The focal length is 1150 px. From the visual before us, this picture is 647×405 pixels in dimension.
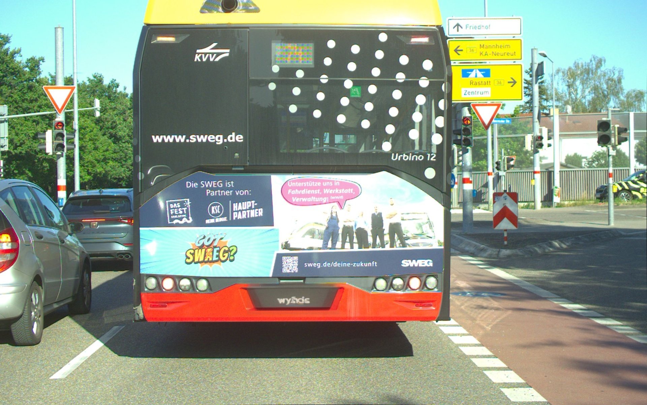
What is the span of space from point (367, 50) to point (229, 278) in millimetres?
2076

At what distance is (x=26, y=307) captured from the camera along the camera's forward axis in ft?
34.2

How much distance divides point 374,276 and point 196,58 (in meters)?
2.19

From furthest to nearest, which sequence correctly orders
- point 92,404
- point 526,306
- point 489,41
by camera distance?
point 489,41 → point 526,306 → point 92,404

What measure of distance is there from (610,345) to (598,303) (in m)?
3.76

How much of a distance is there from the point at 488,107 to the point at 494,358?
69.6 ft

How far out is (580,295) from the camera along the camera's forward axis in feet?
51.1

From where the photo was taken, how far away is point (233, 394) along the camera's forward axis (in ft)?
27.7

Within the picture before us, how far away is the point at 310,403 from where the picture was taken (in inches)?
316

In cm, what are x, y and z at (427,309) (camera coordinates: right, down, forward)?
(84, 87, 915)

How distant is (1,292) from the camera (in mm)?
10854

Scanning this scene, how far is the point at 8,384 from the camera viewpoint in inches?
348

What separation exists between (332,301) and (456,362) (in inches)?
53.2

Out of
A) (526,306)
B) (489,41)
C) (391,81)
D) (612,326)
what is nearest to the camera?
(391,81)

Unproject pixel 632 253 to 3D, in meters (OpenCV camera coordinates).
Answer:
(6.34, 1.12, 23.55)

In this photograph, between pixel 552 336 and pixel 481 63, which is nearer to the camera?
pixel 552 336

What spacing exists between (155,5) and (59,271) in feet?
12.0

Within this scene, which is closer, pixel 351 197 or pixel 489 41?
pixel 351 197

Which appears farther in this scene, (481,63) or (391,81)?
(481,63)

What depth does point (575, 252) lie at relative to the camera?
78.3ft

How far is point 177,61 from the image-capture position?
9.10 m

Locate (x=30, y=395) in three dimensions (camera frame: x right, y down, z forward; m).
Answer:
(-2.10, 1.41, 8.32)

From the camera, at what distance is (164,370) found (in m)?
9.26
